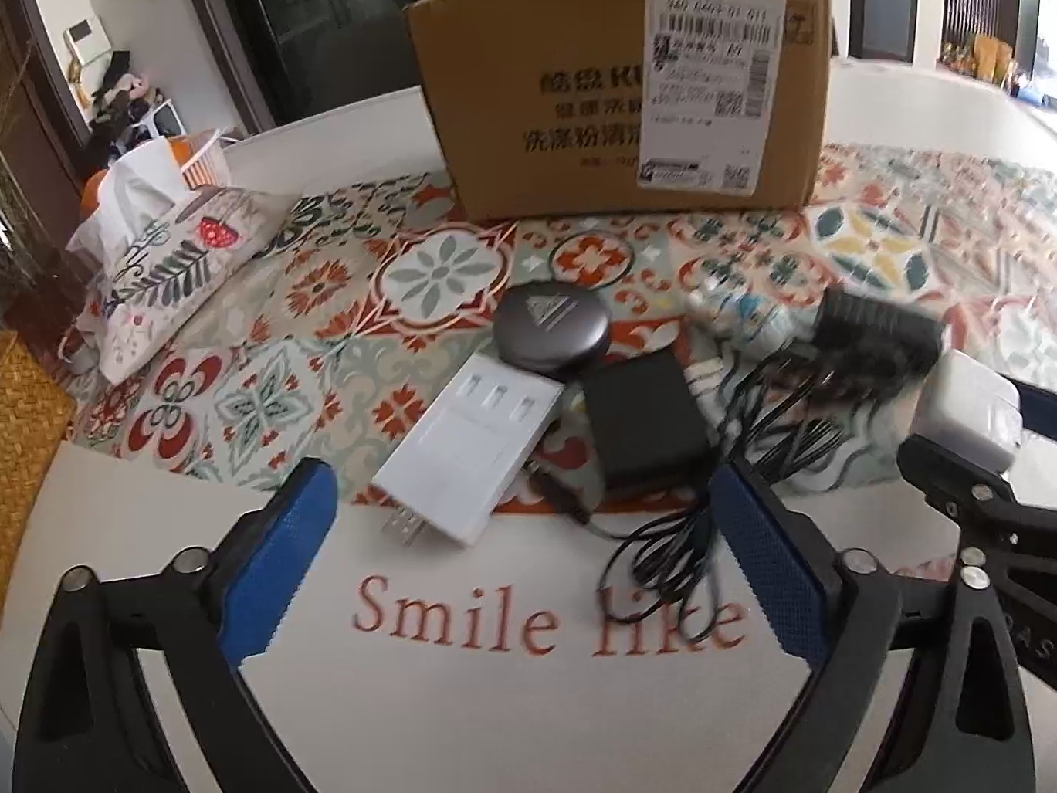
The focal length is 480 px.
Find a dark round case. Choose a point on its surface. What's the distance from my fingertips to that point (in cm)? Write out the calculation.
Where the fingertips would meet: at (522, 454), depth ~ 13.1 cm
Dark round case: at (552, 323), depth ~ 20.7 cm
Ahead = object depth - fingertip depth = 20.7 - 13.1 = 7.6 cm
Right of the fingertips ~ 1.3 cm
Down from the fingertips ~ -3.8 cm
Distance = sqrt(ahead**2 + right**2 + down**2) = sqrt(7.6**2 + 1.3**2 + (-3.8)**2) = 8.6 cm
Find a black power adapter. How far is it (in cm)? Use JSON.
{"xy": [641, 420], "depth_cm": 16.5}
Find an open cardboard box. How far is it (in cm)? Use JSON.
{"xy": [621, 92], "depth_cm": 23.1}
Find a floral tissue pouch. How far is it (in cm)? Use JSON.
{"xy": [174, 262], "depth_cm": 30.0}
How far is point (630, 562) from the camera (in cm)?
15.7
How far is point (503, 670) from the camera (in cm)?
13.7
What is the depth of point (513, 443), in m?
0.183
